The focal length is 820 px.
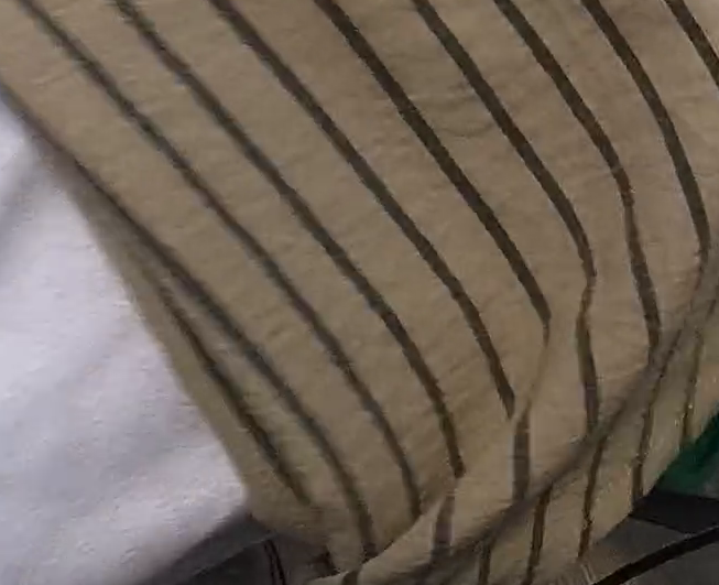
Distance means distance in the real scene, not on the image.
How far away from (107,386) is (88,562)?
0.030m

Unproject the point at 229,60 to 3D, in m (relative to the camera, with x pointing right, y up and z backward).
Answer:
(-0.022, 0.040, -0.138)

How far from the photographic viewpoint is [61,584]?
12.7cm

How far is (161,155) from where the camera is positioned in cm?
13.3

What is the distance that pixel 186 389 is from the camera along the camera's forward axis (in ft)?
0.436

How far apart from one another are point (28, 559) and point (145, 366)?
38 millimetres

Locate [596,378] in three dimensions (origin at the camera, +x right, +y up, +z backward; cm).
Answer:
(4.3, -1.5, -14.7)

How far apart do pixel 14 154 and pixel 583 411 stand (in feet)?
0.355

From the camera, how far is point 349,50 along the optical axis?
14.2cm

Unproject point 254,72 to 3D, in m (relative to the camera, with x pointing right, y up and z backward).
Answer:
(-0.018, 0.038, -0.139)

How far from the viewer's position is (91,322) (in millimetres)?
130

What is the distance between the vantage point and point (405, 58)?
0.472 feet

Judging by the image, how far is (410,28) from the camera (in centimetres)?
14.3

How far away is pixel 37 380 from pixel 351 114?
6.9 centimetres

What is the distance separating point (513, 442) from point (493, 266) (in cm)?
3.2

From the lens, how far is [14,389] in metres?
0.126

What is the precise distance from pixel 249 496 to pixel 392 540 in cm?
2.7

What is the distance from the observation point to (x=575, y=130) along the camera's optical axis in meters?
0.150
